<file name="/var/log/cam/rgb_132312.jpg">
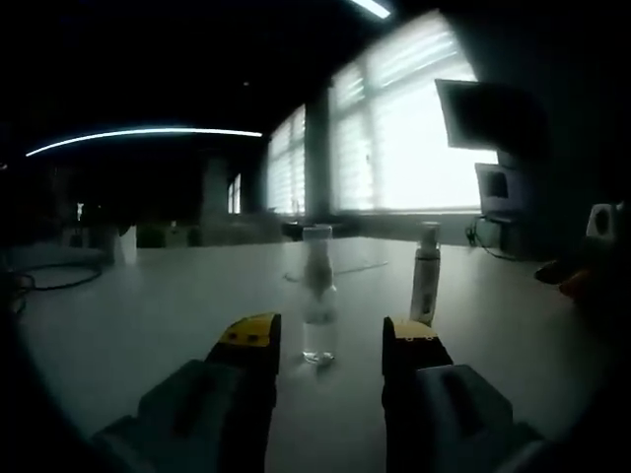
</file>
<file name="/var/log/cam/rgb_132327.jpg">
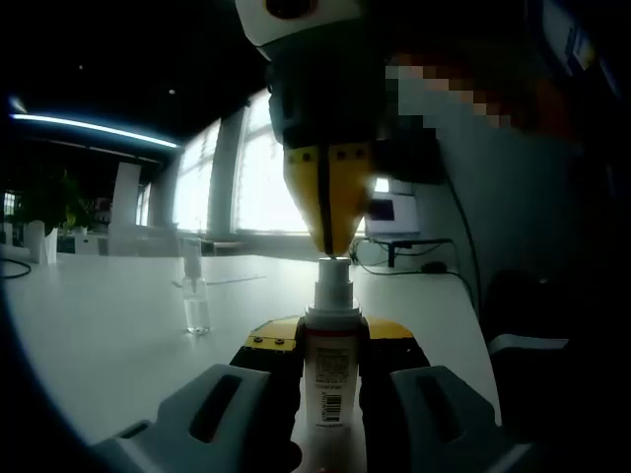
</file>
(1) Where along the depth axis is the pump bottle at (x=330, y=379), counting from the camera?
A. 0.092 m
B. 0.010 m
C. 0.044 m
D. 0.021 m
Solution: A
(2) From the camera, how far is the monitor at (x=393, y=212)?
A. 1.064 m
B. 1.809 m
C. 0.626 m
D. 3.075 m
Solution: A
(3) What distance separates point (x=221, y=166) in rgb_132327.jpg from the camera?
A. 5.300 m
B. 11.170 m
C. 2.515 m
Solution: C
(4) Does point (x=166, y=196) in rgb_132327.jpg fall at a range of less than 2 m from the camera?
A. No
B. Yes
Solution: A
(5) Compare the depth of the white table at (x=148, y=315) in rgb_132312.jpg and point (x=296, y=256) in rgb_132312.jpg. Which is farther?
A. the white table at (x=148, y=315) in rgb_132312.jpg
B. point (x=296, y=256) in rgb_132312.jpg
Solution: B
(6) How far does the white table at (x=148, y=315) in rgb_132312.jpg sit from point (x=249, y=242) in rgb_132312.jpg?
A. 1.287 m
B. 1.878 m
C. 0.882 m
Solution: C
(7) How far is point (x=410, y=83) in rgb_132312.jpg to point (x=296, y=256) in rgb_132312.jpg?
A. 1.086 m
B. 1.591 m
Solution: B
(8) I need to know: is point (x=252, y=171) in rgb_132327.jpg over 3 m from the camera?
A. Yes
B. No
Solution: B
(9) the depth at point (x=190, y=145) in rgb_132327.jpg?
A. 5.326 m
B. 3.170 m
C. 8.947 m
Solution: B
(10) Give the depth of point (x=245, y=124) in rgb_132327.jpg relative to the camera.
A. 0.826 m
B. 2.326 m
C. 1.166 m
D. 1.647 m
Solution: B
